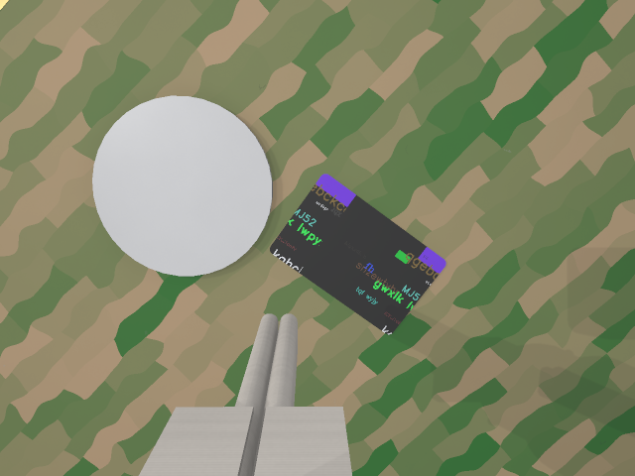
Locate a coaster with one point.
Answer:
[182, 185]

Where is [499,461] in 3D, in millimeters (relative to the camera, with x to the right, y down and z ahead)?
(111, 136, 266)

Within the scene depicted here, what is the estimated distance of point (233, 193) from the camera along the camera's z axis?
23.6 cm

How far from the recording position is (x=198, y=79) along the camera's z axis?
231mm

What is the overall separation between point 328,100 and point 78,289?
17.5cm

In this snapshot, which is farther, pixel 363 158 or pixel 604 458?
pixel 604 458

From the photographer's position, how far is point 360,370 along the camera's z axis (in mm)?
257

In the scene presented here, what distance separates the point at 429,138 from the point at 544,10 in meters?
0.086

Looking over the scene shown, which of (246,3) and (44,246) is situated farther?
(44,246)

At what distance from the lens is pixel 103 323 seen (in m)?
0.252

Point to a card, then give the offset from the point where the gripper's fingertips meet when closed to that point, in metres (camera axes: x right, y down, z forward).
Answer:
[357, 255], offset (0.035, -0.024, 0.096)

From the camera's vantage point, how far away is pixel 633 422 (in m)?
0.262

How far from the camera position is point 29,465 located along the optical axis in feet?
0.874

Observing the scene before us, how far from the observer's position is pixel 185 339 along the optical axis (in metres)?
0.254

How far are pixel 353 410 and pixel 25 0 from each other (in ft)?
0.934

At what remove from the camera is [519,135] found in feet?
0.773

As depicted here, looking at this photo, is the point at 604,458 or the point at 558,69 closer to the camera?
the point at 558,69

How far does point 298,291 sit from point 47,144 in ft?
0.517

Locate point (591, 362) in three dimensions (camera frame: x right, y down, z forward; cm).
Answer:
(16.0, 7.3, 25.6)
